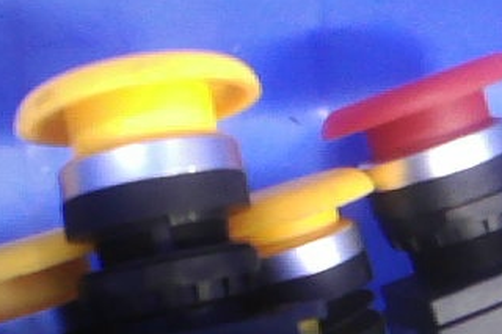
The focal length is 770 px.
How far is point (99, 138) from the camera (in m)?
0.117
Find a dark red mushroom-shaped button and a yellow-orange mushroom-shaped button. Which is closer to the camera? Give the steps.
Dark red mushroom-shaped button: pixel (440, 107), depth: about 14.1 cm
Yellow-orange mushroom-shaped button: pixel (105, 104), depth: about 11.4 cm
Depths: 11.4 < 14.1
Closer to the camera: yellow-orange mushroom-shaped button
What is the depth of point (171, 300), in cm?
11.3
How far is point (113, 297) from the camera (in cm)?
11.3
